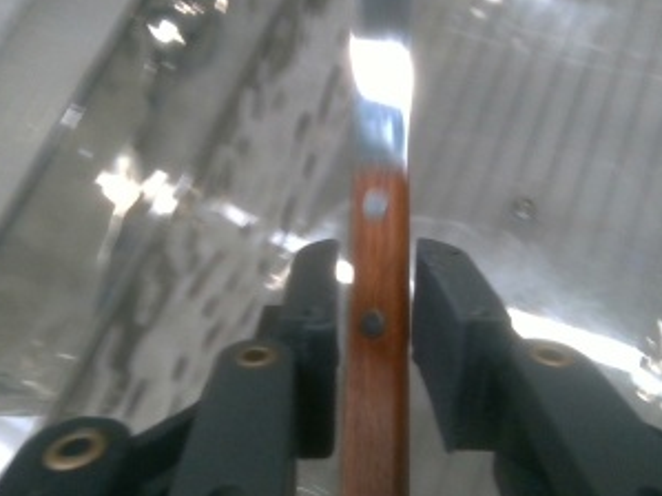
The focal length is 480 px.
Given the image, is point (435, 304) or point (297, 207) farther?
point (297, 207)

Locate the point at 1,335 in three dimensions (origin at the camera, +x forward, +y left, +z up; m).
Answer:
(0.127, 0.087, -0.023)

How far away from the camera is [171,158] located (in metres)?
0.205

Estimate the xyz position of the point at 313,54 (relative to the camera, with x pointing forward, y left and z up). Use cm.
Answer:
(20.9, 0.8, 8.4)

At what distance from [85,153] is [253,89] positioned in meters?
0.081

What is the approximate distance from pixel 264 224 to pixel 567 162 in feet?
0.382

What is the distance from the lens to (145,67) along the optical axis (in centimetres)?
22.2

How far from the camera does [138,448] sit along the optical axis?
0.059 m

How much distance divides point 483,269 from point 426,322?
94 mm

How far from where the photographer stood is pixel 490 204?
177 millimetres

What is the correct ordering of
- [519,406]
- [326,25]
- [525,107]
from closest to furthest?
1. [519,406]
2. [525,107]
3. [326,25]

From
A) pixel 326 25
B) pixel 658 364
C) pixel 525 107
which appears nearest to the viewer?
pixel 658 364

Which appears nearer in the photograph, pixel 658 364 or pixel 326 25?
pixel 658 364

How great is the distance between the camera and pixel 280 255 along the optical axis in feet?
0.600

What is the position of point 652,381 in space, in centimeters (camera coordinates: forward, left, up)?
(15.1, -10.2, -4.3)

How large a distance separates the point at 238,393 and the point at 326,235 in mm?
125

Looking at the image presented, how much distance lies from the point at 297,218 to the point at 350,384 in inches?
4.22

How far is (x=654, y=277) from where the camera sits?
0.160m

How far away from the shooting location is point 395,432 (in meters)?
0.087

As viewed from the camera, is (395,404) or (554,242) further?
(554,242)

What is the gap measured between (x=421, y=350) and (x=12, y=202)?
0.676 feet

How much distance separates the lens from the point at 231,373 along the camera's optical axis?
6.4cm

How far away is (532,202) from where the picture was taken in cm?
17.4
